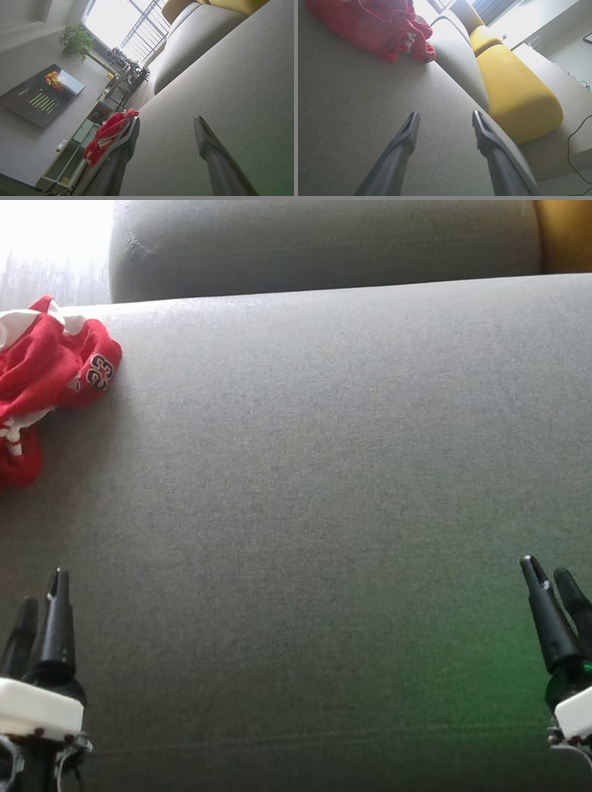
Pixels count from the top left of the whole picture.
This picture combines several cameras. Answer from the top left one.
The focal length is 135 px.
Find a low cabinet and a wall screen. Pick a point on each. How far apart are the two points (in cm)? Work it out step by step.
Low cabinet: pixel (71, 155), depth ≈ 191.8 cm
Wall screen: pixel (41, 94), depth ≈ 214.7 cm
Offset across the image ≈ 111.4 cm
Depth offset = 214.7 - 191.8 = 22.9 cm
Total distance = √(offset across the image² + depth offset²) = √(111.4² + 22.9²) = 113.7 cm
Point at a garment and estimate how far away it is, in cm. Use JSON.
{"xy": [106, 134], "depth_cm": 51.2}
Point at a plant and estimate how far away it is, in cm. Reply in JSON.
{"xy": [75, 40], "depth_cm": 299.6}
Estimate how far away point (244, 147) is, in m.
0.162
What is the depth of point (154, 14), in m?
3.291
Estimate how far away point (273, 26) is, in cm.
24.0
